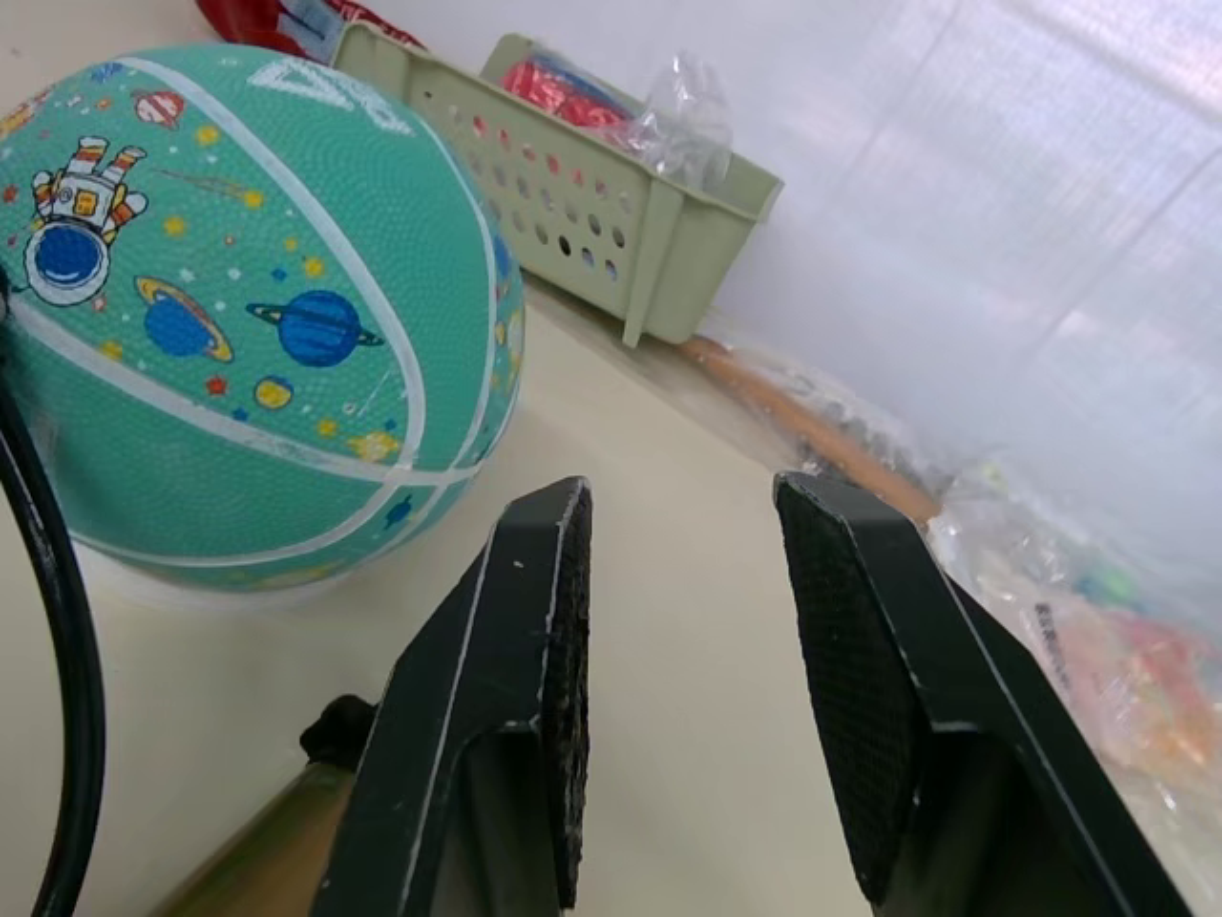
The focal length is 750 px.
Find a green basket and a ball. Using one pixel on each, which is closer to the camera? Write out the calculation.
Green basket: pixel (631, 239), depth ≈ 48.4 cm
Ball: pixel (260, 335), depth ≈ 17.8 cm
Compare the depths: 17.8 < 48.4
Closer: ball
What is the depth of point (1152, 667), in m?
0.428
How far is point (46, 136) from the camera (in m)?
0.179
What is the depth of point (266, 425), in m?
0.184
